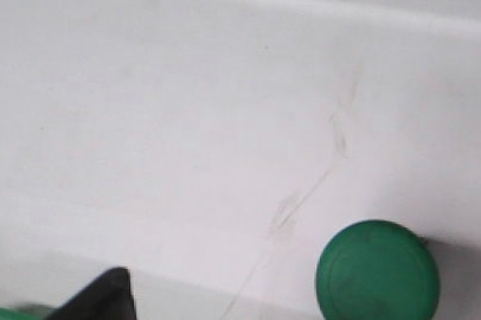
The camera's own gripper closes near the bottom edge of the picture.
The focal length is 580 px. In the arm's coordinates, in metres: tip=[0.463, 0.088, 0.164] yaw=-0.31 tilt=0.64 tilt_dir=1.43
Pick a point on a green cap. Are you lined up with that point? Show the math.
Green cap: pixel (379, 283)
Going straight down, the gripper lands at: (351, 305)
Error right in the image ≈ 0.010 m
Error up in the image ≈ 0.006 m
Image right, in the arm's axes = (cos(yaw), sin(yaw)) = (cos(-0.31), sin(-0.31)) = (0.952, -0.305)
Image up, in the arm's axes = (-sin(yaw), cos(yaw)) = (0.305, 0.952)
Move = error right * image right + error up * image up = 0.010 * (0.952, -0.305) + 0.006 * (0.305, 0.952) = (0.011, 0.003) m
Target = tip + move = (0.463, 0.088) + (0.011, 0.003) = (0.474, 0.091) m
Distance to move = sqrt(0.011^2 + 0.003^2) = 0.011 m
Lined up (within 0.02 m)? 0.011 < 0.02, so yes
